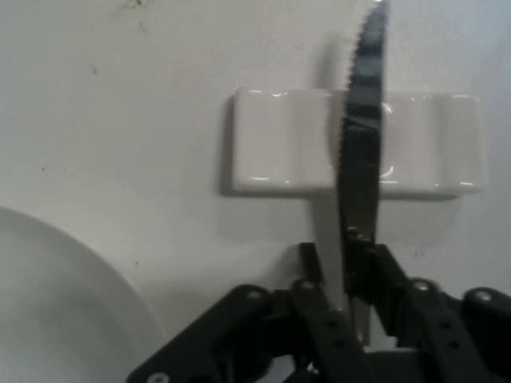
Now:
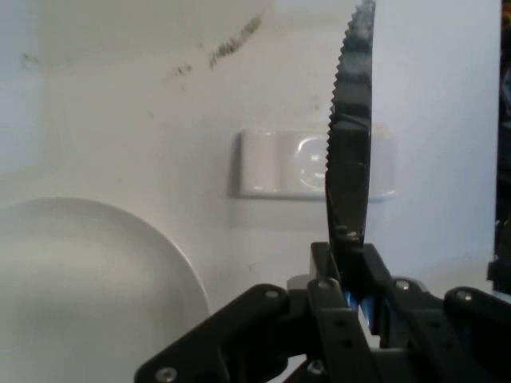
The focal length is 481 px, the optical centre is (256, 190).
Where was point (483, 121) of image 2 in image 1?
out of view
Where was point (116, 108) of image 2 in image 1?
[41, 61]
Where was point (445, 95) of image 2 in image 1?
out of view
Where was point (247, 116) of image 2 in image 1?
[244, 70]
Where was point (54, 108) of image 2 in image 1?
out of view
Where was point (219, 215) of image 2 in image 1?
[205, 223]
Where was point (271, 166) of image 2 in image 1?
[281, 144]
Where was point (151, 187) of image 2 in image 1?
[97, 181]
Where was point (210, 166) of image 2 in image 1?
[188, 147]
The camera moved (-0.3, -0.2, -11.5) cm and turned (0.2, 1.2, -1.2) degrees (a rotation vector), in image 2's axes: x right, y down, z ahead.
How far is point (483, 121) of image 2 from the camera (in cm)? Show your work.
Match in image 1: out of view, so can't triangulate
Estimated depth ≈ 34.9 cm
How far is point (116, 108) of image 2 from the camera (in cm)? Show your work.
Match in image 1: (41, 61)
Lens distortion: small
With the camera's turn undone = (41, 61) rotated by (-0.2, -1.2, 1.2) degrees = (32, 57)
Disparity in x = 32 - 116 = -84 px
Pixels from centre = 32 - 256 = -224 px
Depth = (focal length * move right - pixels from centre * move ahead) / disparity = (481 * (-0.3) - (-224) * (-11.5)) / (-84) = (-144.3 - 2576) / (-84) = -2720.3 / (-84) = 32.4 cm
